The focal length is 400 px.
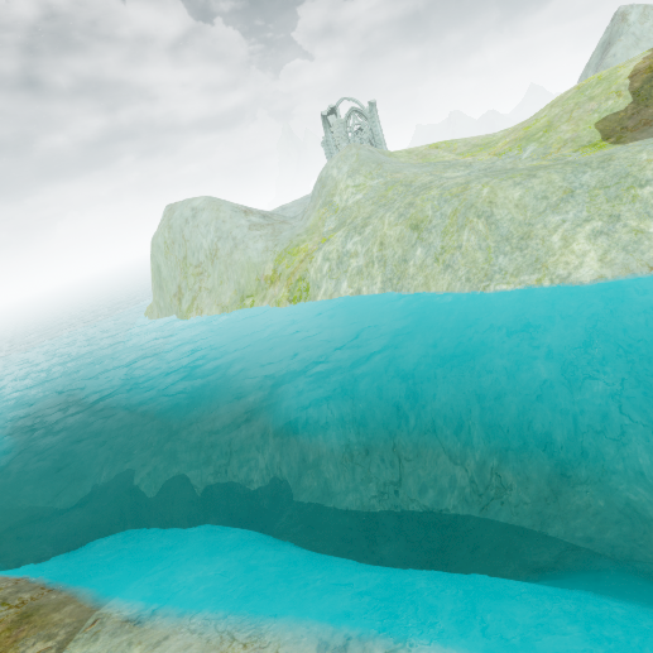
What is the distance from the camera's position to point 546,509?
457 inches

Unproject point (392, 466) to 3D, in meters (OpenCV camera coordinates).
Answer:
(2.68, 5.62, 16.07)

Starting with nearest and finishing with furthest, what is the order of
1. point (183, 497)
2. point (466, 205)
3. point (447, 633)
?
point (447, 633) < point (466, 205) < point (183, 497)

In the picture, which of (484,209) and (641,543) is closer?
(641,543)

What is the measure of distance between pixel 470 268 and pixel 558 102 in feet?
56.6

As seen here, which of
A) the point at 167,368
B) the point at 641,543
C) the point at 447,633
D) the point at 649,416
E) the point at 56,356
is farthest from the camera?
the point at 56,356

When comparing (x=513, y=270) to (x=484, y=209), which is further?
(x=484, y=209)

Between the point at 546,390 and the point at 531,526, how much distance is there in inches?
160

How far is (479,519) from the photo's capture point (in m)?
13.3

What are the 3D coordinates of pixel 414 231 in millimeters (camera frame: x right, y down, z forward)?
(4501, -4774, 20035)

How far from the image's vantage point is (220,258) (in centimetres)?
3110

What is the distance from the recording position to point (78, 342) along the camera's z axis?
2157 inches

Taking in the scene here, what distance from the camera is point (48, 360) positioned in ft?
164

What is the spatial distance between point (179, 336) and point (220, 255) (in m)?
6.77

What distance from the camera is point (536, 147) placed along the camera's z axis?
22.9 m

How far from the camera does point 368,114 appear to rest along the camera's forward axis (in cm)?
5311

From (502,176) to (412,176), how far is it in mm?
8136

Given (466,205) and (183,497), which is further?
(183,497)

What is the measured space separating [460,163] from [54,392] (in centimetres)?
4155

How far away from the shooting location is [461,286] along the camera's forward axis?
663 inches

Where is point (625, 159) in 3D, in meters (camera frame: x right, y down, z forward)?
(11.85, -6.59, 15.08)

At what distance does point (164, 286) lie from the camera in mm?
35694

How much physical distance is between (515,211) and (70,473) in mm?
33411
